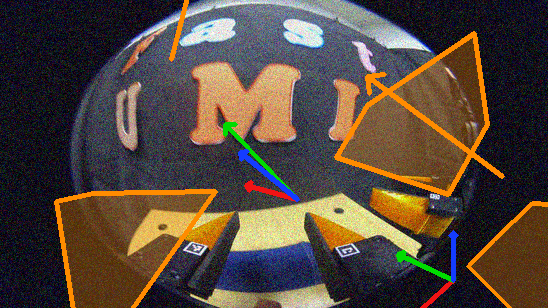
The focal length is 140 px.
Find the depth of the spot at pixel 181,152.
around 40.1 cm

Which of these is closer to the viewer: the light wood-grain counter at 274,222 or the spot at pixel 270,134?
the spot at pixel 270,134

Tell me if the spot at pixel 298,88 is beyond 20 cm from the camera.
yes

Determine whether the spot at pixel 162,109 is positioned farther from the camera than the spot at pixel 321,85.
no

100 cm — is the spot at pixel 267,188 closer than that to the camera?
yes

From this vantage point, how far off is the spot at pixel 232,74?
around 35.0 cm

